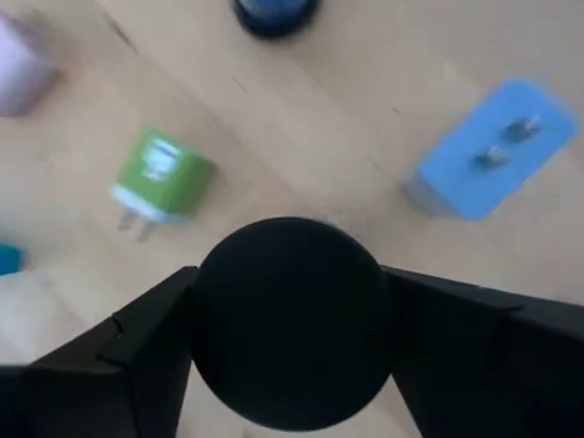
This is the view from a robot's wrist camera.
Query: If the black hourglass seen at (288, 319) were put where the blue plug seen at (493, 149) is and the blue plug seen at (493, 149) where the black hourglass seen at (288, 319) is, would the blue plug seen at (493, 149) be moving away from the camera?
Result: no
Query: To place a cup beside the green plug seen at (159, 179) on the side away from the blue plug seen at (493, 149), should it go right or left of the green plug seen at (159, 179) in the image?
Result: left
Query: If the black hourglass seen at (288, 319) started tipping sideways toward the blue plug seen at (493, 149), which side of the black hourglass seen at (288, 319), left or right as the camera sees it, would need a brace?
Result: right
Query: To back away from the pink block seen at (4, 63), should the gripper move toward the right or left side of the image?
Result: right
Query: Trading the positions of the pink block seen at (4, 63) and the green plug seen at (159, 179), which of them, the green plug seen at (159, 179) or the pink block seen at (4, 63), moves to the right?
Result: the pink block
Query: Suppose a depth sensor read the black hourglass seen at (288, 319) as exactly as far away as the green plug seen at (159, 179), and the reading for the green plug seen at (159, 179) was accurate. Was the reading for the black hourglass seen at (288, 319) too low or too high?
Result: too high
